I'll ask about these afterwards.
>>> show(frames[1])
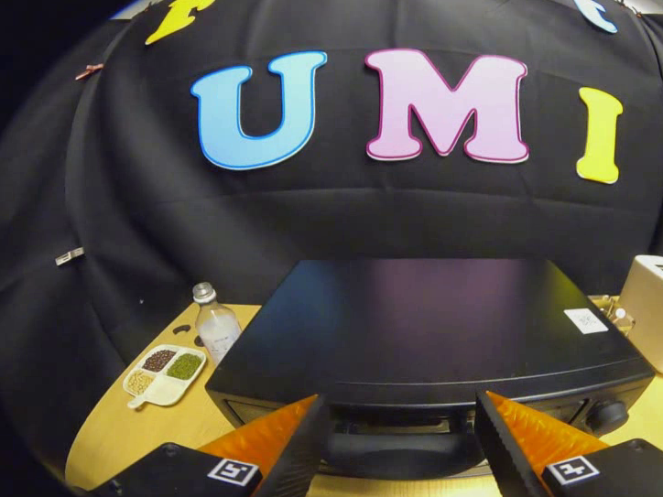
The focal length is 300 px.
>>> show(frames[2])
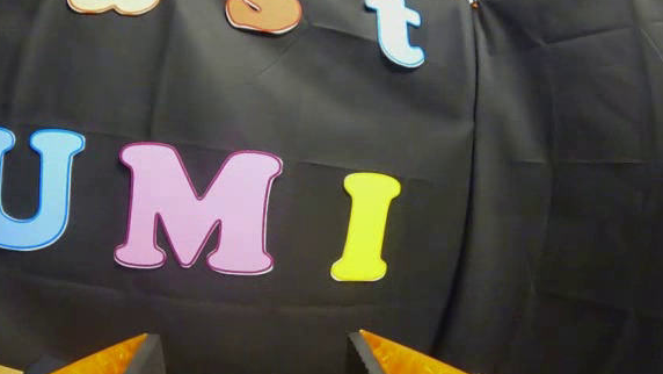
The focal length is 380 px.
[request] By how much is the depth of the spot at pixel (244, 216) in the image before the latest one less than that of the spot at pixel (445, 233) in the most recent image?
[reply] 0.315 meters
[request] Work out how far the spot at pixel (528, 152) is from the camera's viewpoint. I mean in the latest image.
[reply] 0.936 meters
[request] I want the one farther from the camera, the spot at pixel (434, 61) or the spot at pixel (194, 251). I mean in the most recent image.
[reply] the spot at pixel (434, 61)
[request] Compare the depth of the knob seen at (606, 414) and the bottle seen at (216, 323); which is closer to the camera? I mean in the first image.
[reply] the knob
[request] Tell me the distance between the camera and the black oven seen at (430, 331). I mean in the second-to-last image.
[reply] 0.195 meters
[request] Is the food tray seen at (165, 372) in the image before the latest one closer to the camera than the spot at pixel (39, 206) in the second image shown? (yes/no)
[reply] yes
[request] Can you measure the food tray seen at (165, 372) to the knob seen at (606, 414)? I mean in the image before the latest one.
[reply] 0.574 meters
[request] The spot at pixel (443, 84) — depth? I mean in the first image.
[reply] 0.518 meters
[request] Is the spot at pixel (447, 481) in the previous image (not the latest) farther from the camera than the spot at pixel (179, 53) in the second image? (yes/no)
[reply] no
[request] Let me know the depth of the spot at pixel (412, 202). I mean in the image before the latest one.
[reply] 0.620 meters
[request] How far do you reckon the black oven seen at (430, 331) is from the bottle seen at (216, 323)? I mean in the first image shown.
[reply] 0.262 meters
